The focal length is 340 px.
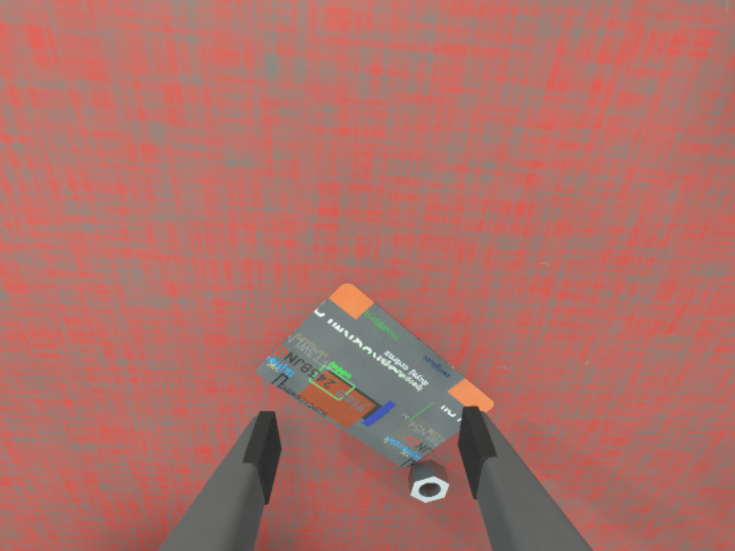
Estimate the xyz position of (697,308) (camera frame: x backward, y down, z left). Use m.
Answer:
(-0.128, 0.012, -0.125)

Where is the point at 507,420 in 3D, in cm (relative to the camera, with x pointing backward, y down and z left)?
(-14.9, 6.4, -6.1)

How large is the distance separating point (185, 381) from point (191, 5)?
12.3 cm

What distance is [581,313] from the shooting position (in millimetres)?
127

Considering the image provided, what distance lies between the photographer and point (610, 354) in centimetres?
13.6

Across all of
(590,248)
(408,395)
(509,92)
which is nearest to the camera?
(509,92)

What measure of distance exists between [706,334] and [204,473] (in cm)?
22.0

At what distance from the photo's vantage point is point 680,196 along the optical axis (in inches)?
4.33

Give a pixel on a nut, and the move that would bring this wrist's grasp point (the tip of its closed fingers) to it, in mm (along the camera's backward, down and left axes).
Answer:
(425, 475), offset (-27, 34, -25)

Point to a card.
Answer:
(372, 378)

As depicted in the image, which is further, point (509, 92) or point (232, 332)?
point (232, 332)

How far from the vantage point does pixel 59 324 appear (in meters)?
0.121

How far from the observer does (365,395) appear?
0.456 feet

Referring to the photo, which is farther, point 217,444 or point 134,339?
point 217,444

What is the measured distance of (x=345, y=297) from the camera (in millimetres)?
120

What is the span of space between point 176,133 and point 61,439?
14.1cm

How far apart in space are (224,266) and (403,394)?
3.35 inches

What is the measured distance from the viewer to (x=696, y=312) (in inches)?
5.09

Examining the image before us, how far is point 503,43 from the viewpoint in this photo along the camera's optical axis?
9.0 cm
